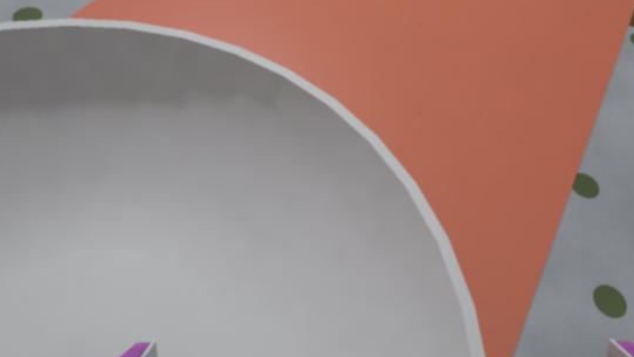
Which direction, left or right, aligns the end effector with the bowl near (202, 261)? left
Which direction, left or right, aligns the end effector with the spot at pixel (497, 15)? right
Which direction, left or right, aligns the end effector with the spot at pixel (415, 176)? right
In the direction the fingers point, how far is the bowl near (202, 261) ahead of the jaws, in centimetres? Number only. 4.1
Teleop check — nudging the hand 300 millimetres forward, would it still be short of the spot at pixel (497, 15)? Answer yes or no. no
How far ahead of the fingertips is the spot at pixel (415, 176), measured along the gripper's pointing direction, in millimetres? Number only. 76
